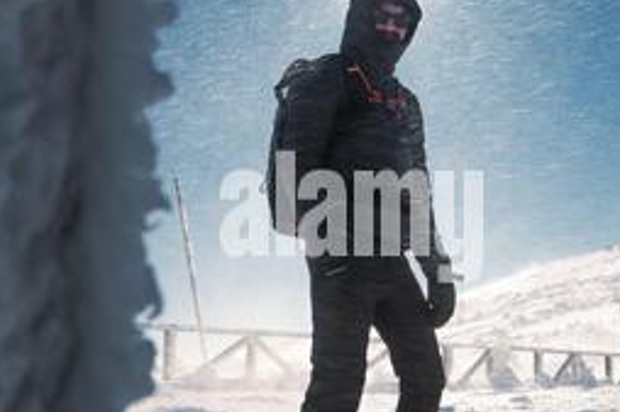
The jacket sleeve at (421,164) appears at a camera distance of 3.06 metres.
The depth of the dark winter jacket at (362,110) is 2.84 metres.
Comparing the spot at (108,254) and the man standing in snow at (367,291), the smaller distance from the camera belongs to the spot at (108,254).
From where the picture was taken, the spot at (377,213) is about 2.78 metres away.
The camera sees the dark trousers at (345,386) at a depth of 2.59 metres.
Looking through the camera, the spot at (340,286) is about 2.65 metres away.
From where the picture was taken, the spot at (342,383) is about 2.59 metres away.
The direct distance between the jacket sleeve at (421,164) and the dark winter jacket at (362,110) works out to 0.32 metres.
